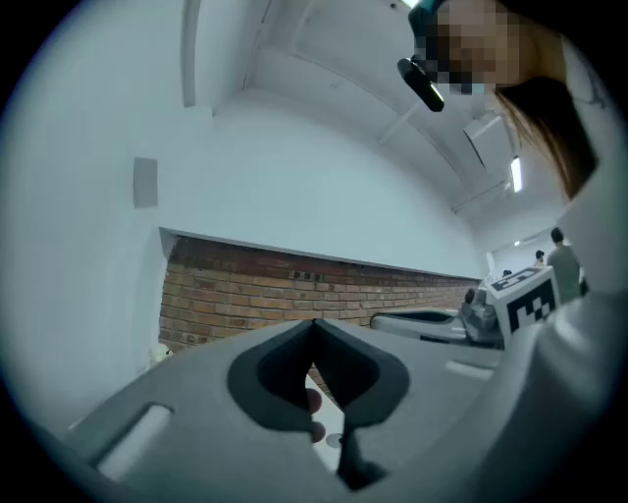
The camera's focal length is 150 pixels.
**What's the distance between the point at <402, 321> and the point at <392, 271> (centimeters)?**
128.8

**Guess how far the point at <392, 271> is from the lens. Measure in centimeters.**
125.2

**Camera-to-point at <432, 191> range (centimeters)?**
216.6

